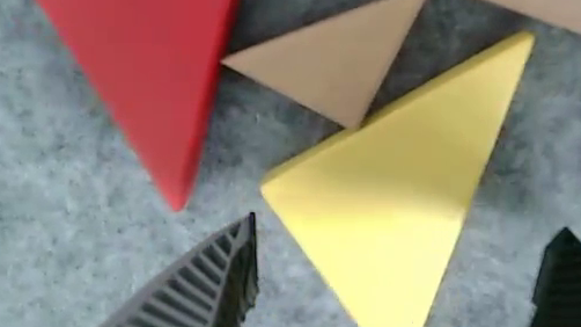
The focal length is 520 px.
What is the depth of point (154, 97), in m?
0.126
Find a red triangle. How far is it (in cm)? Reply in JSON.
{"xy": [124, 6], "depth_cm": 12.0}
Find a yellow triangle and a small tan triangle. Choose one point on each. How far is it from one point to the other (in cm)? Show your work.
Yellow triangle: pixel (396, 186), depth ≈ 13.0 cm
Small tan triangle: pixel (332, 64), depth ≈ 12.1 cm
Gap in the image plane ≈ 3.3 cm
Depth gap = 13.0 - 12.1 = 0.9 cm
Distance = √(gap in the image plane² + depth gap²) = √(3.3² + 0.9²) = 3.4 cm
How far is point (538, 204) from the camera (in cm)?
13.4
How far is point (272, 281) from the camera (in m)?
0.157
